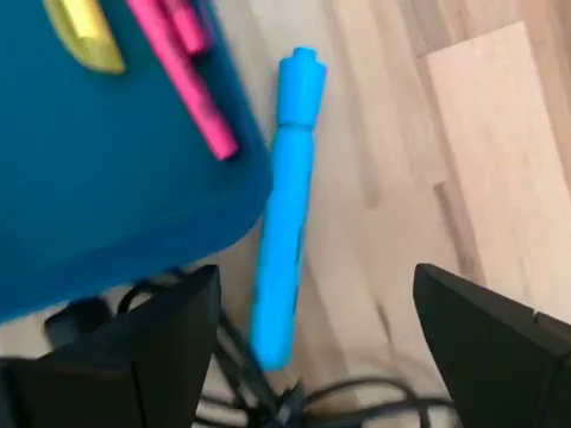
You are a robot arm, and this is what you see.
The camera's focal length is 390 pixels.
| jaw alignment to the light blue marker at (283,203) | left by 11 mm and up by 11 mm |
| forward gap from the gripper tips along the gripper's pointing direction to the light blue marker at (283,203) | 41 mm |
